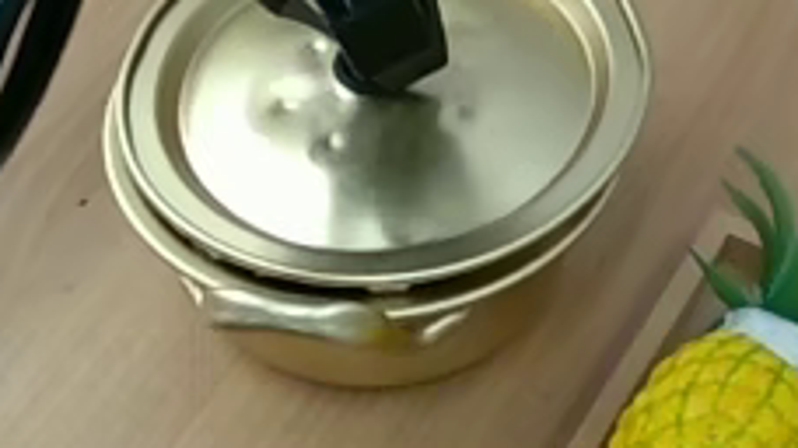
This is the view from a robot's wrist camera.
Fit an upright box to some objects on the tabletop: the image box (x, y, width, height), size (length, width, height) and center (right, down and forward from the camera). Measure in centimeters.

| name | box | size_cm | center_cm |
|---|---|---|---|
| gold pot | [105, 136, 504, 252] | [14.0, 6.1, 9.3] | [-0.5, 3.1, 41.0] |

